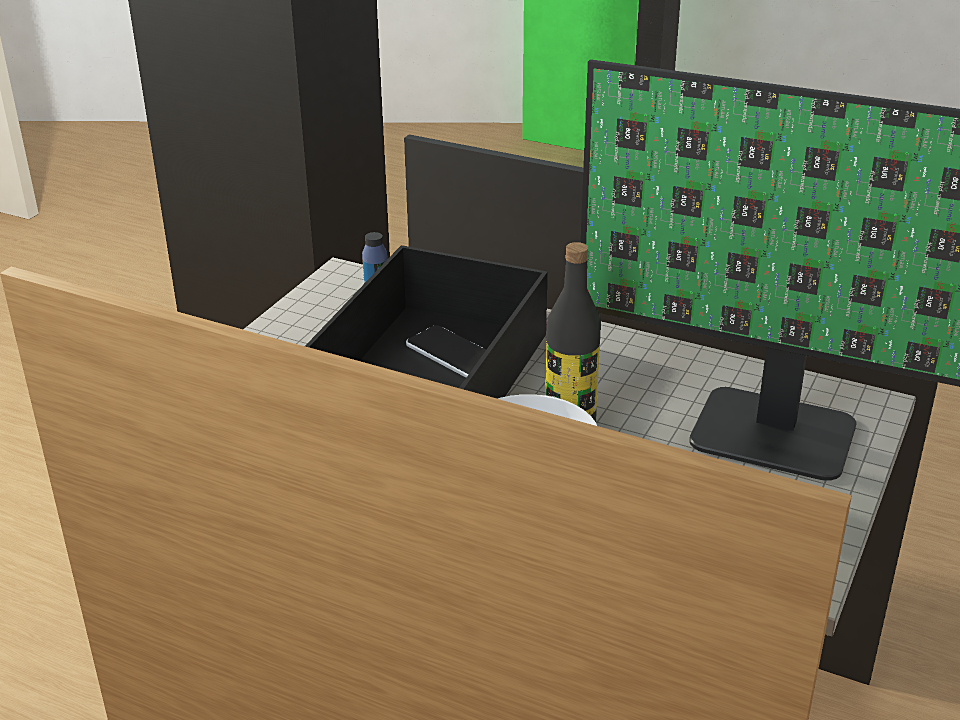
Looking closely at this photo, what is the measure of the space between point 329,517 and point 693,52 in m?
3.964

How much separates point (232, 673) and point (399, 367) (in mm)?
533

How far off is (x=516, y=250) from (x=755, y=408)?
0.763 m

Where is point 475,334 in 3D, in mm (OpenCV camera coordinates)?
(-7, -42, 2106)

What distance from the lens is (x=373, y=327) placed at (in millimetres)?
2066

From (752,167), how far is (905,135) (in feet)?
0.646

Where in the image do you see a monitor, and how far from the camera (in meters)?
[775,239], 1.705 meters

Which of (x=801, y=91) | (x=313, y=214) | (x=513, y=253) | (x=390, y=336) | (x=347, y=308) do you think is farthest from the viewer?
(x=313, y=214)

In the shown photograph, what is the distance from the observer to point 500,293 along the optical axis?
6.863ft

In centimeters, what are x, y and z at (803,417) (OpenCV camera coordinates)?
(48.2, 8.6, 188.7)

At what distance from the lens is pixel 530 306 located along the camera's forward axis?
1.991 metres

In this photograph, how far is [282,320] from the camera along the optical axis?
2154 millimetres

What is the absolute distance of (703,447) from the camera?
1827 millimetres

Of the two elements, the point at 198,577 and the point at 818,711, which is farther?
the point at 818,711

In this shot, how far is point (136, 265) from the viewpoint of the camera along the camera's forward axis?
4259 millimetres

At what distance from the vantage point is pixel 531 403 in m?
1.830

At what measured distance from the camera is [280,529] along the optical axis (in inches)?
63.63

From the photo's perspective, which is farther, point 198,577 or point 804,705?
point 198,577

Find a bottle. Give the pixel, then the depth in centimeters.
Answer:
(574, 337), 175.9 centimeters
